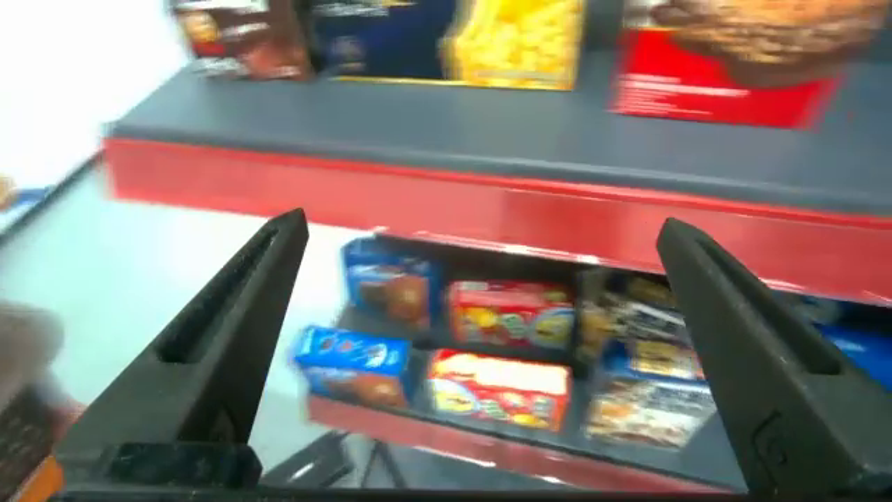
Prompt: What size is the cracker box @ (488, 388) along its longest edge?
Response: ~6.4 in

